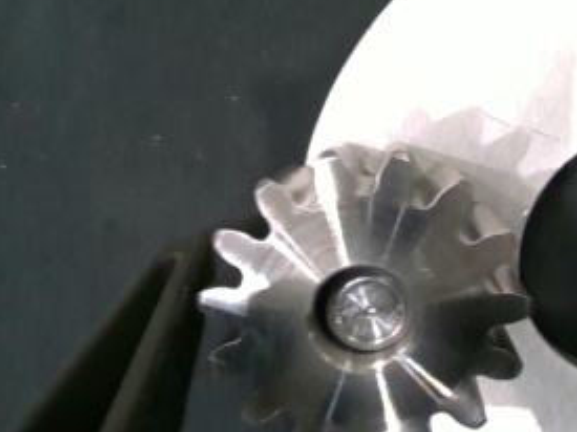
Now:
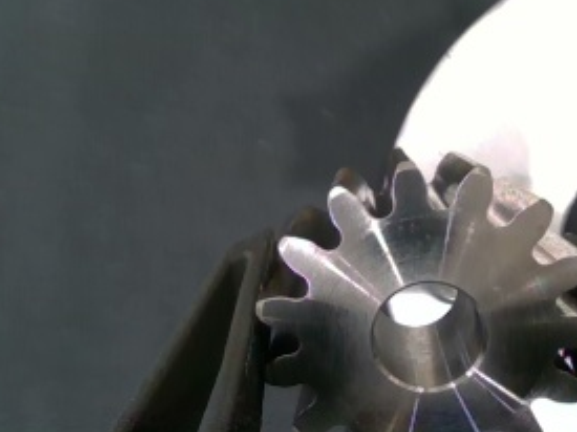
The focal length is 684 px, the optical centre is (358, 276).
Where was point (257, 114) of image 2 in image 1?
[141, 103]
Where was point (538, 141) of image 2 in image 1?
[490, 132]
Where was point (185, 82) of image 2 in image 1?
[52, 64]
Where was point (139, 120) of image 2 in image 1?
out of view
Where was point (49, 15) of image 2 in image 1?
out of view
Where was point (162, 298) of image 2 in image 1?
[37, 332]
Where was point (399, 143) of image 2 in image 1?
[316, 137]
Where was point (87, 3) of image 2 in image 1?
out of view
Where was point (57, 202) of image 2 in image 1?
out of view
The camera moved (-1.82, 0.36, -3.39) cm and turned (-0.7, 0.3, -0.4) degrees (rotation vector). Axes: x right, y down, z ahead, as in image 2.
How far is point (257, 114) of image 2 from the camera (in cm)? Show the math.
Match in image 1: (141, 103)
Lens distortion: small
Corrected for the turn = (141, 103) rotated by (0.7, -0.3, 0.4) degrees = (138, 92)
Shift in x = 138 - 257 = -119 px
Pixels from centre = 138 - 358 = -220 px
Depth = (focal length * move right - pixels from centre * move ahead) / shift = (684 * (-1.82) - (-220) * (-3.39)) / (-119) = (-1244.88 - 745.8) / (-119) = -1990.68 / (-119) = 16.7 cm
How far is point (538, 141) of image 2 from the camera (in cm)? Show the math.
Match in image 1: (490, 132)
Lens distortion: small
Corrected for the turn = (490, 132) rotated by (0.7, -0.3, 0.4) degrees = (488, 124)
Shift in x = 488 - 538 = -50 px
Pixels from centre = 488 - 358 = 130 px
Depth = (focal length * move right - pixels from centre * move ahead) / shift = (684 * (-1.82) - 130 * (-3.39)) / (-50) = (-1244.88 - (-440.7)) / (-50) = -804.18 / (-50) = 16.1 cm
